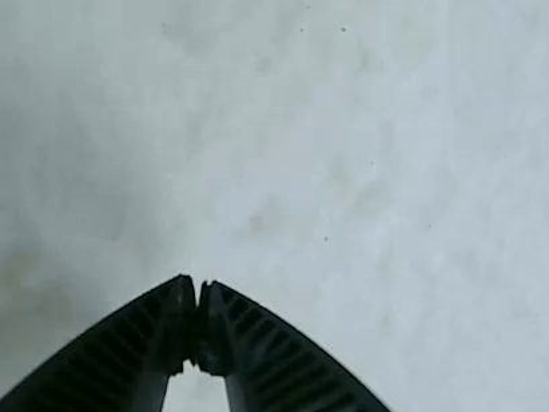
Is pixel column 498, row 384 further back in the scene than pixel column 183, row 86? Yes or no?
yes
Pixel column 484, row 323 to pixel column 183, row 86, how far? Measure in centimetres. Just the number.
13.3
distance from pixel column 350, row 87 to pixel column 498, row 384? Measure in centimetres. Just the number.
11.8
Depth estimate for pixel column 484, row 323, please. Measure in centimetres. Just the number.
21.7
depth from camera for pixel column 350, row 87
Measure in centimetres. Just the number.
19.8
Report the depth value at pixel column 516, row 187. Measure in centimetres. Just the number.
22.5
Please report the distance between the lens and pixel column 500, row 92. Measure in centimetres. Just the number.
22.3
